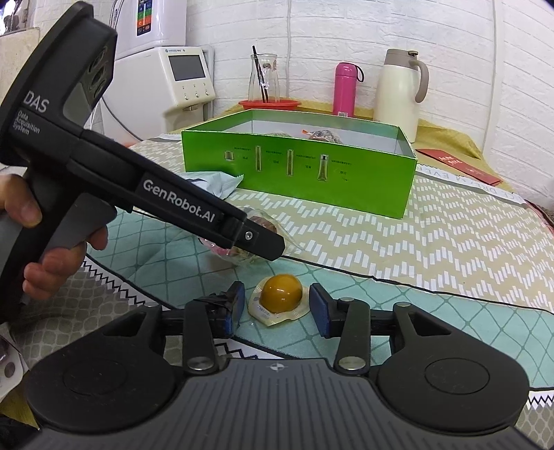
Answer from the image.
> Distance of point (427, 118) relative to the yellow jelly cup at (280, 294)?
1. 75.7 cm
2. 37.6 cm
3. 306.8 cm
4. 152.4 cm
1.
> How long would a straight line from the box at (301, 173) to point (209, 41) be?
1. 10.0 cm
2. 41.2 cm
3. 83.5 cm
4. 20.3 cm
3.
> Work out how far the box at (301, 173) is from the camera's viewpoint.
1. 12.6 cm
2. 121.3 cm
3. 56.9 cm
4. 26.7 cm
4.
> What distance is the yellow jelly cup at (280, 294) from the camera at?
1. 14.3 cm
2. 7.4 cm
1.
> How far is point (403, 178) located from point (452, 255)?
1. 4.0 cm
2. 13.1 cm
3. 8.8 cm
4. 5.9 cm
3.
